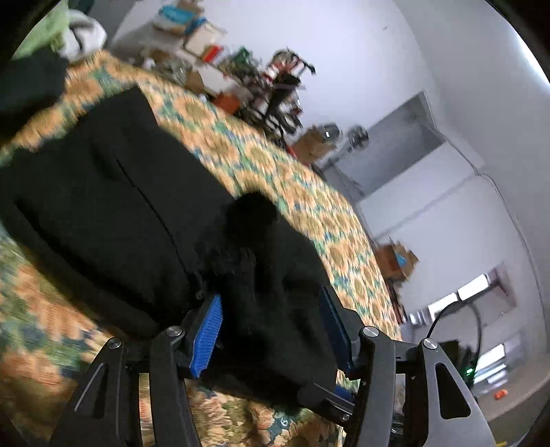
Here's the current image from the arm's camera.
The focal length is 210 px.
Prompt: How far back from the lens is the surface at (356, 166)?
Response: 3.216 m

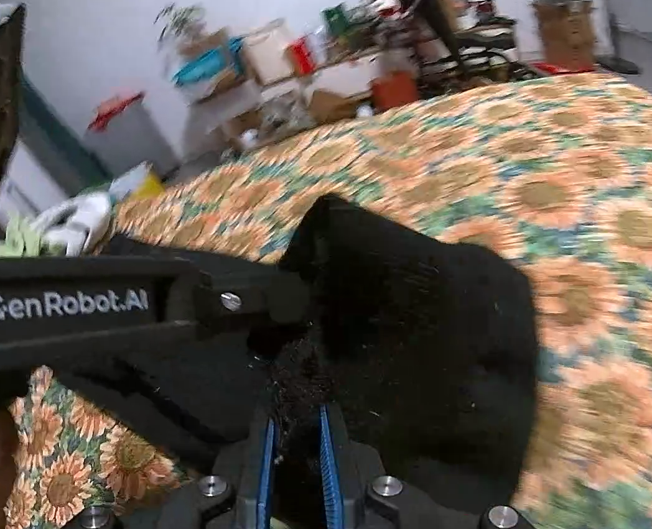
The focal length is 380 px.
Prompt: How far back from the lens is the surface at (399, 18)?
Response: 1.481 m

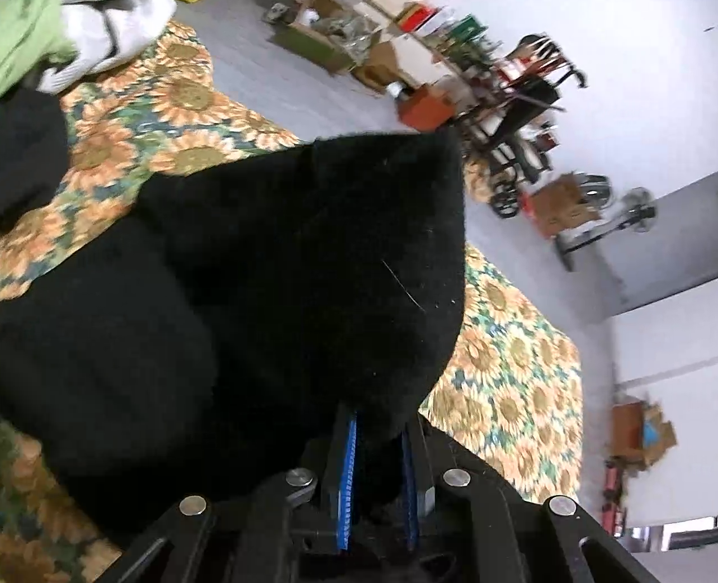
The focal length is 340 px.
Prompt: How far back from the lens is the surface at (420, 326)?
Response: 0.091 m

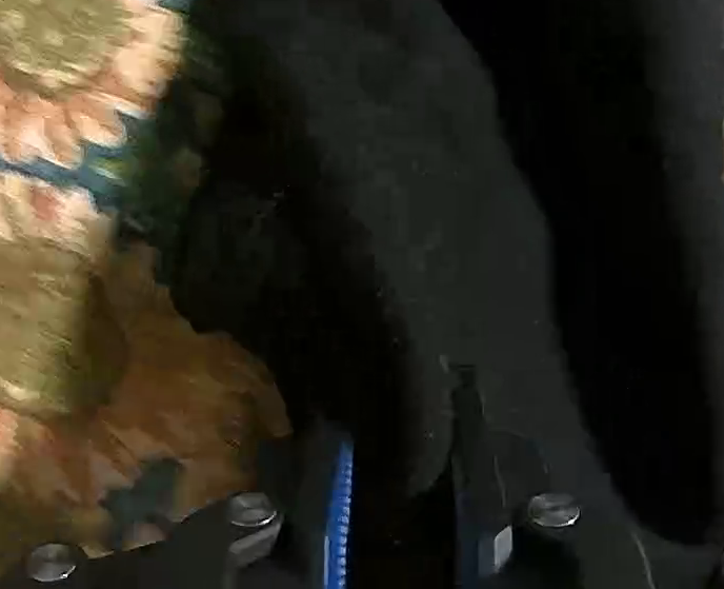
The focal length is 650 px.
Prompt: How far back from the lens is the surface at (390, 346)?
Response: 0.112 m

